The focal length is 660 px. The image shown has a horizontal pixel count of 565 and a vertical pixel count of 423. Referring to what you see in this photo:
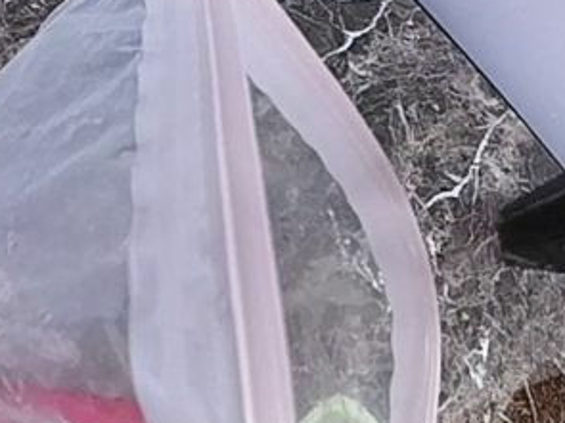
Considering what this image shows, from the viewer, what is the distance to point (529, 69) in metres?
0.69

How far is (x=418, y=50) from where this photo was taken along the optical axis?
2.052 ft

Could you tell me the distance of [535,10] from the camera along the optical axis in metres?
0.65

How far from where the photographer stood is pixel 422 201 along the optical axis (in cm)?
53.0

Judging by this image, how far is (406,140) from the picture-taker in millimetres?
555

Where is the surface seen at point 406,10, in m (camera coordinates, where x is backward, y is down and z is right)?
(-0.650, -0.207, 0.129)

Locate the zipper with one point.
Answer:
(223, 134)

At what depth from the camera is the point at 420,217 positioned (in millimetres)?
520

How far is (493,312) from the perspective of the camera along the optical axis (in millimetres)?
509

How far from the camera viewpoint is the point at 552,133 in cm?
70.6

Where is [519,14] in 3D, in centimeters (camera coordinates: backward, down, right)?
(-66.5, -21.4, 26.0)
